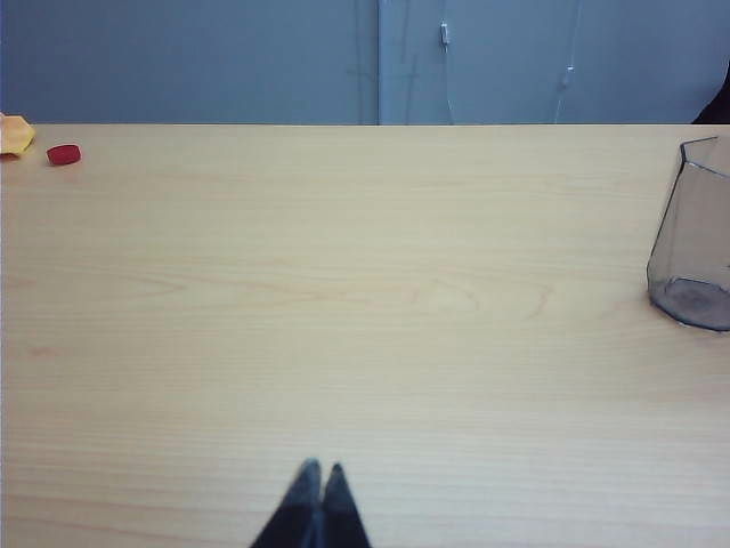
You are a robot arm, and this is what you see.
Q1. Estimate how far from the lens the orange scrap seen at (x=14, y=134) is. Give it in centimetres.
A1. 61.7cm.

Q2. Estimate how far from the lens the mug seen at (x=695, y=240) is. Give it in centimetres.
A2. 30.6cm.

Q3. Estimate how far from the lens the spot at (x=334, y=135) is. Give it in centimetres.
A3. 66.1cm.

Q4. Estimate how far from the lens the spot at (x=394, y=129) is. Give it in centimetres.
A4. 67.6cm.

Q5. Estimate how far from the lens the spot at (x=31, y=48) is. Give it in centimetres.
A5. 168.1cm.

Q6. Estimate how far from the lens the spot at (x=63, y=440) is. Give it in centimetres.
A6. 26.6cm.

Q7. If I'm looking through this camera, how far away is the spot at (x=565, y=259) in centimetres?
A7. 40.4cm.

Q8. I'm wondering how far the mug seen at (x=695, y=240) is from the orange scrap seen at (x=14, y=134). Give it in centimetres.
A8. 70.7cm.

